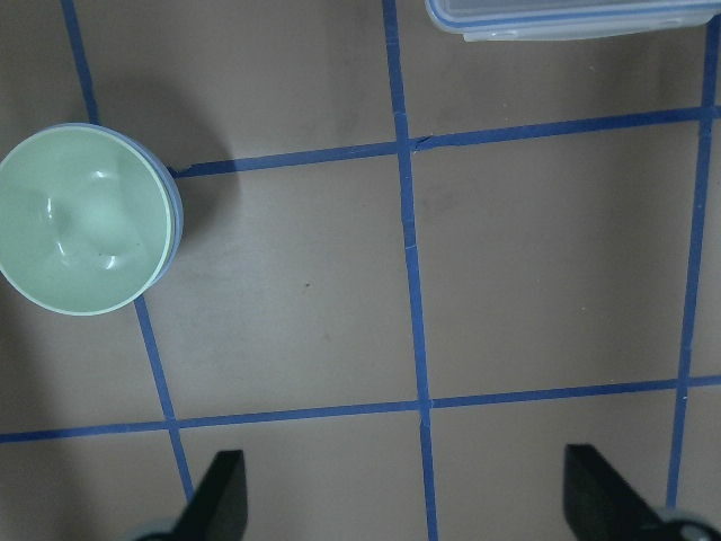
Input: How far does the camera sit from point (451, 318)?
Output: 468 mm
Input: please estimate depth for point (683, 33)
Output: 391 mm
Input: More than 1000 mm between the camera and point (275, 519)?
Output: nope
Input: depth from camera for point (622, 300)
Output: 457 mm
